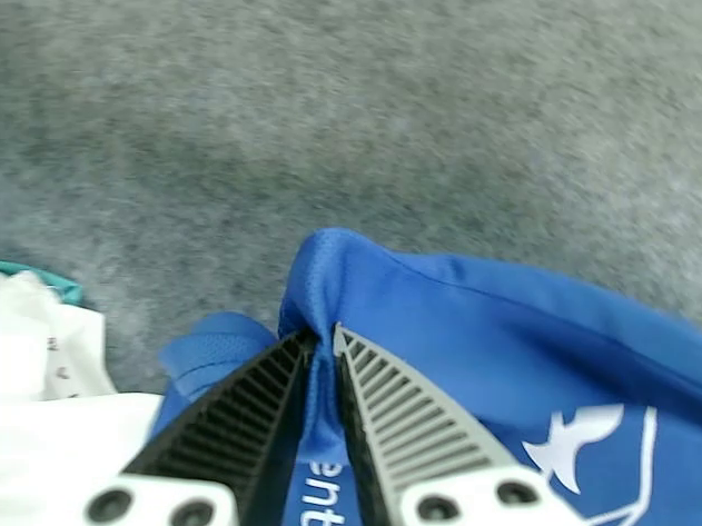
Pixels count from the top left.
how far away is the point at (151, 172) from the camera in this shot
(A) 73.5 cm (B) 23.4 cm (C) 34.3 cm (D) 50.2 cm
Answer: (B)
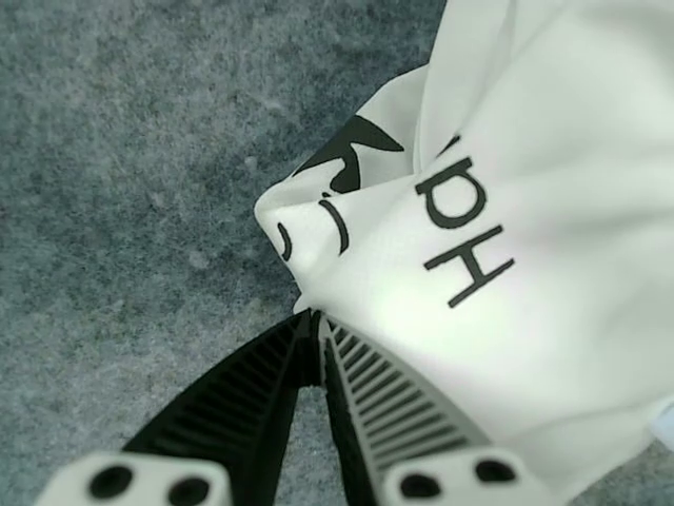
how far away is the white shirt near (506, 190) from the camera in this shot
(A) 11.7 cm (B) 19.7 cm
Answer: (A)
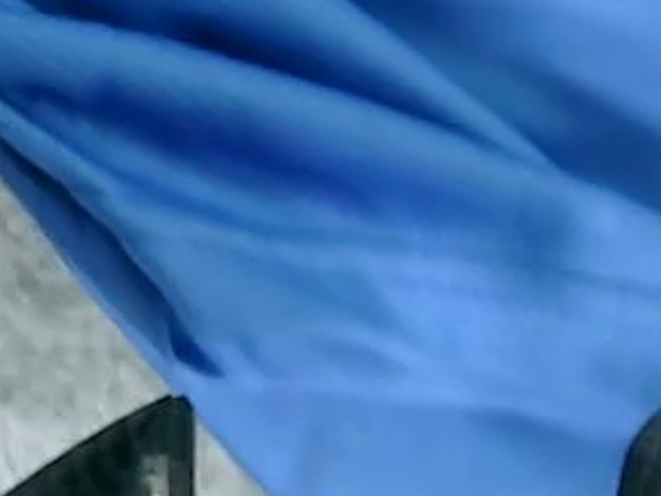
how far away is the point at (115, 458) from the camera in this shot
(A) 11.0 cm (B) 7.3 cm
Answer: (A)
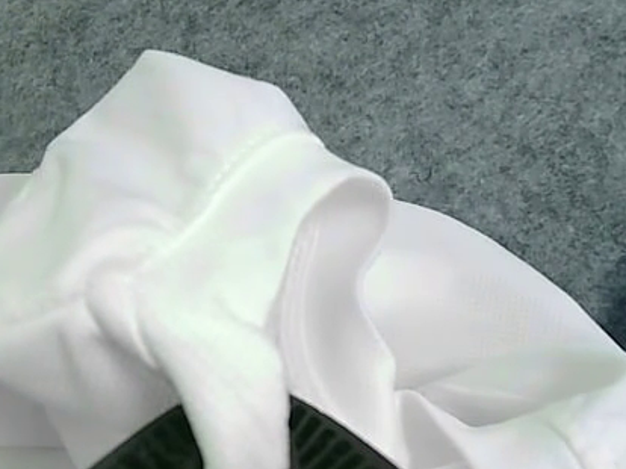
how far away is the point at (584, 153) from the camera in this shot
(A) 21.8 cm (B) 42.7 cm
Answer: (A)
